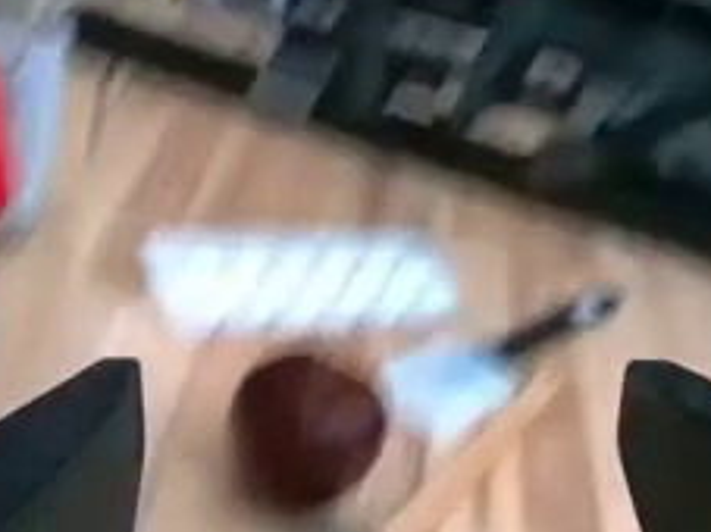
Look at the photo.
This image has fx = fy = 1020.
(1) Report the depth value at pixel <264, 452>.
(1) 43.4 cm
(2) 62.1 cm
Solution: (1)
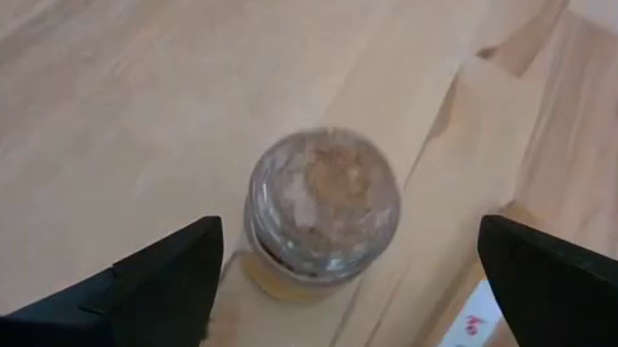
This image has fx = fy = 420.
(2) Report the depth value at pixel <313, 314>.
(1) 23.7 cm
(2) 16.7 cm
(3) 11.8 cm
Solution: (2)
